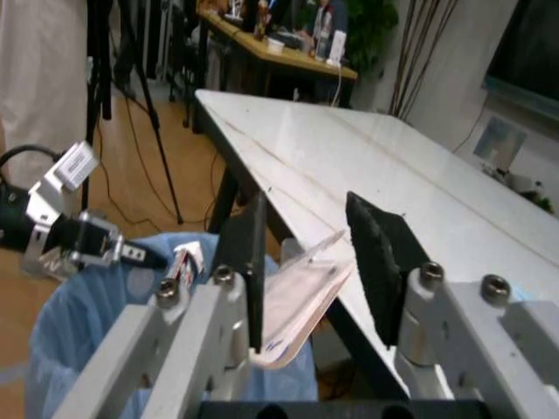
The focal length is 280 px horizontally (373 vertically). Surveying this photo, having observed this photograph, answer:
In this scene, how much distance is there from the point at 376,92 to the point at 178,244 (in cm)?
293.0

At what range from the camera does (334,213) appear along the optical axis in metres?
0.43

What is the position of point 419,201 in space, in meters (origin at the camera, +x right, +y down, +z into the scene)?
(0.281, -0.017, 0.560)

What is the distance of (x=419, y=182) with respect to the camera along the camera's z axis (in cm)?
63.2

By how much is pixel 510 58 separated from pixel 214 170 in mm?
2126

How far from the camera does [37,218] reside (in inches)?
11.20

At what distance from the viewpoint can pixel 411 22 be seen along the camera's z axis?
2267mm

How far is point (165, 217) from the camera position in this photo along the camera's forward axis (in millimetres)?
1585

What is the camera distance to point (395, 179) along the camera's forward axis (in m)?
0.61

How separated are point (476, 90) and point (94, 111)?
8.301ft

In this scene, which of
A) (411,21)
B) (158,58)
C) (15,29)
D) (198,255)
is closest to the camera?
(198,255)

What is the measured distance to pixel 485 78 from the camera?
2032mm

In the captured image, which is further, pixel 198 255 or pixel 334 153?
pixel 334 153

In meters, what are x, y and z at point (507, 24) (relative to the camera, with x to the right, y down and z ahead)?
(1.630, -1.006, 2.004)

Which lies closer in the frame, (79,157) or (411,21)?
(79,157)

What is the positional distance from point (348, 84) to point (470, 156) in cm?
114.3

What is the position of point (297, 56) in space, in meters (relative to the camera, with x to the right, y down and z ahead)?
(0.116, -0.694, 1.676)

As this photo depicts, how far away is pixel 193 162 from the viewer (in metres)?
2.08

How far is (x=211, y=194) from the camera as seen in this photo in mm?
1865

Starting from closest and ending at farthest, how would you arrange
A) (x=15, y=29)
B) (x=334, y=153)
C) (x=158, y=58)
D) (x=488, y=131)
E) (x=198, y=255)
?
1. (x=198, y=255)
2. (x=334, y=153)
3. (x=15, y=29)
4. (x=488, y=131)
5. (x=158, y=58)

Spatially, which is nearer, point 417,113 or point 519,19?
point 519,19

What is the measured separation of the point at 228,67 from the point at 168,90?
1.11 meters

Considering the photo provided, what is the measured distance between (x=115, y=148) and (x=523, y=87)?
2753 millimetres
